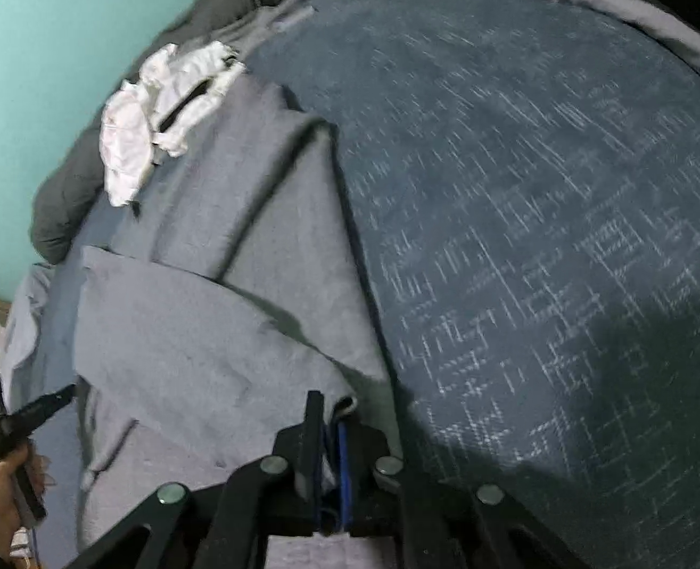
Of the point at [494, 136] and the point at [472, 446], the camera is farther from the point at [494, 136].
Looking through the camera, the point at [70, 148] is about 86.4 centimeters away.
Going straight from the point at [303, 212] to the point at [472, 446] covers 15.6 centimeters.
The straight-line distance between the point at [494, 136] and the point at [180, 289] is 22.6 centimeters.
